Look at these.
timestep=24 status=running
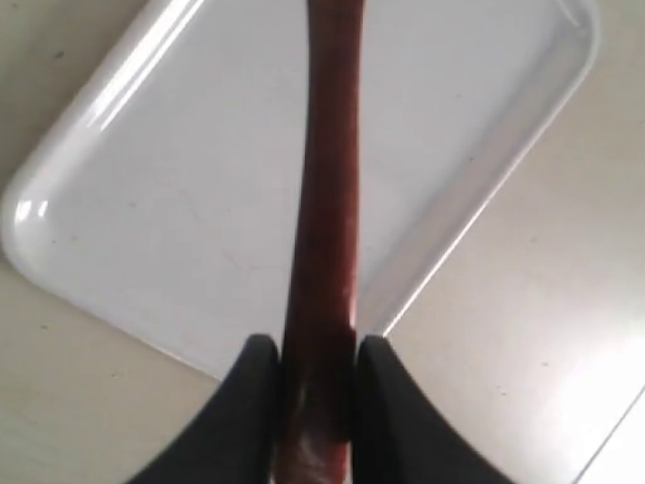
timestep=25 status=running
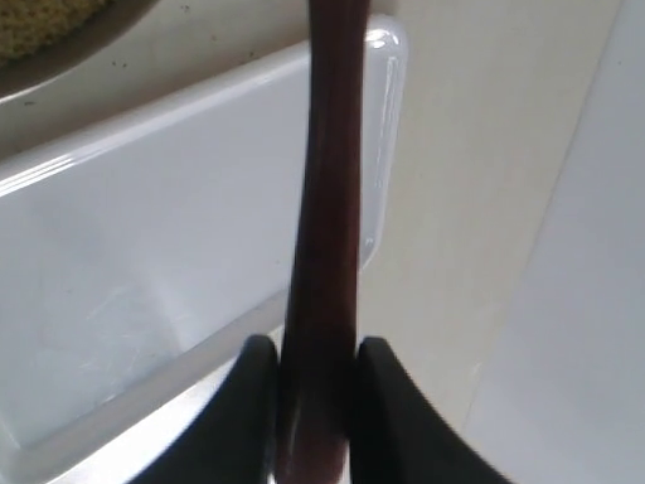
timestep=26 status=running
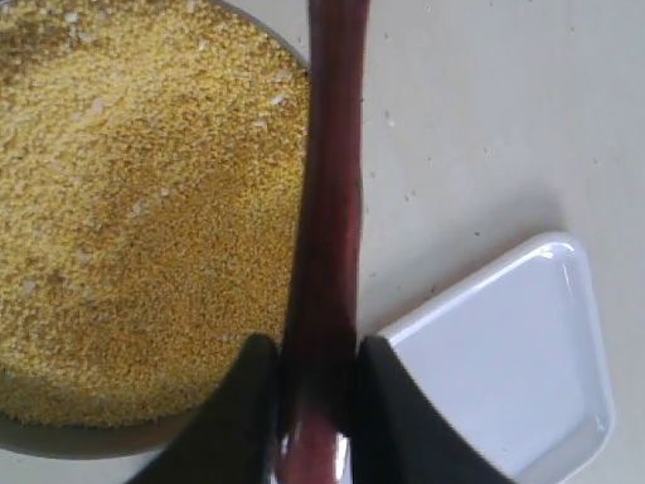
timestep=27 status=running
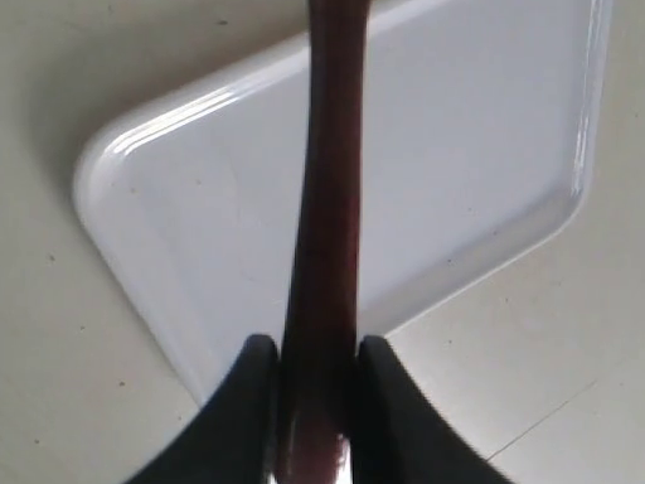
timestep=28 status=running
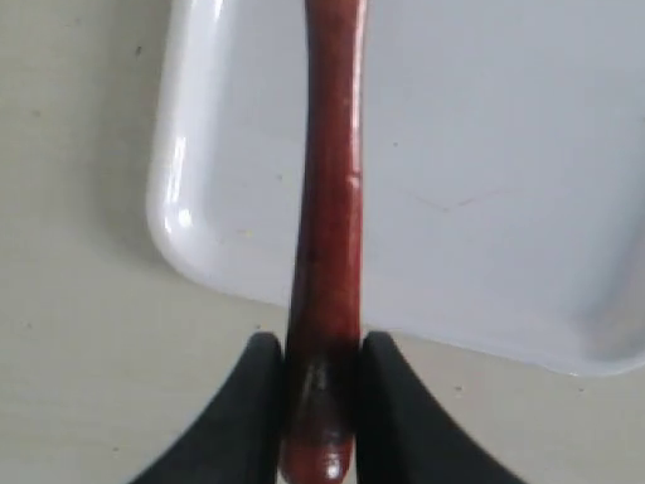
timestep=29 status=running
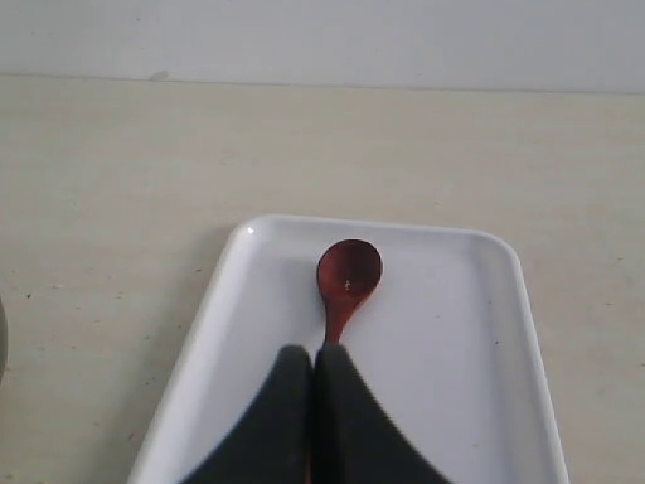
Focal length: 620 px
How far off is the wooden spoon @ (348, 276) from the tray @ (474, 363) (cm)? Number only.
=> 9.1
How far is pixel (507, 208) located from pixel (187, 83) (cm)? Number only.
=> 36.6
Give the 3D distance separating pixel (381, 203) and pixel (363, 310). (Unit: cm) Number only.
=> 11.8
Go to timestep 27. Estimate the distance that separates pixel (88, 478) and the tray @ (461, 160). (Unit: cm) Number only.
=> 25.1
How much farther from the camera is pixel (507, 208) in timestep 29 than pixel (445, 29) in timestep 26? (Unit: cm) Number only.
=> 19.0
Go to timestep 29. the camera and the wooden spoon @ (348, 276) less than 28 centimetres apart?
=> no
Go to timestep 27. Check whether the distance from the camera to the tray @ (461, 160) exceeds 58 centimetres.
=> no
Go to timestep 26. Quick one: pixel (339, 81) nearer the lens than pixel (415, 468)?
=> no
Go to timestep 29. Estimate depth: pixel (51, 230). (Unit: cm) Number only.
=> 44.8
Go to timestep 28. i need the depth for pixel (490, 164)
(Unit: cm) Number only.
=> 21.5
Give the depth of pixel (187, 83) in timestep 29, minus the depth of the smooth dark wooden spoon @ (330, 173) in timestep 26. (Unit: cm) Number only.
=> 54.6
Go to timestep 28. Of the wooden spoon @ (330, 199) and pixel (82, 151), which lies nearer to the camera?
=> wooden spoon @ (330, 199)
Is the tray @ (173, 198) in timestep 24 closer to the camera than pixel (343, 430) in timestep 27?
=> no
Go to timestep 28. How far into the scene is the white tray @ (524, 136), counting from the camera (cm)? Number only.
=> 21.1
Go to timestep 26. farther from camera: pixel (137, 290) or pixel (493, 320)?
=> pixel (493, 320)
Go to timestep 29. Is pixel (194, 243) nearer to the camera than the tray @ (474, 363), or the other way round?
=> tray @ (474, 363)
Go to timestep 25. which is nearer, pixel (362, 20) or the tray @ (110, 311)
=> pixel (362, 20)
